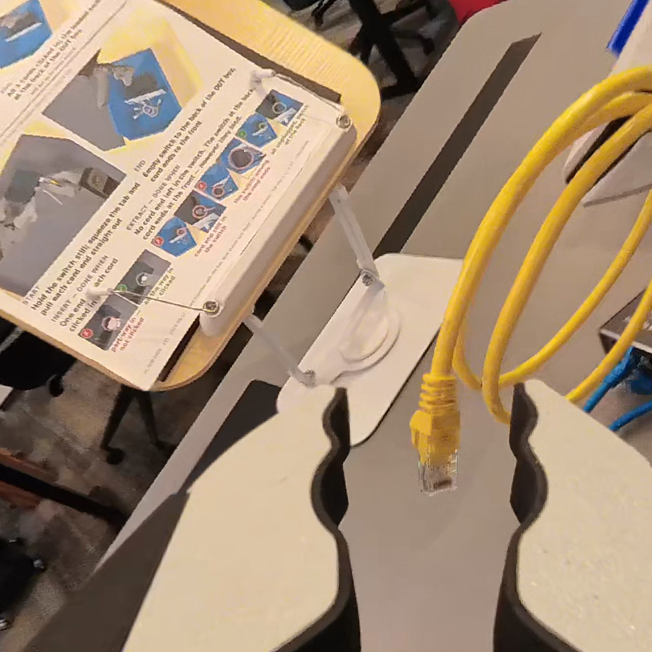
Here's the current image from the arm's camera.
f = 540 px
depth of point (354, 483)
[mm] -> Looks like 470 millimeters.
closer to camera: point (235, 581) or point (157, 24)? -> That would be point (235, 581).
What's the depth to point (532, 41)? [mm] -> Point (532, 41) sits about 764 millimeters away.
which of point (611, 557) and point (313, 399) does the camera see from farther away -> point (313, 399)
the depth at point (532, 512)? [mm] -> Around 84 millimeters.
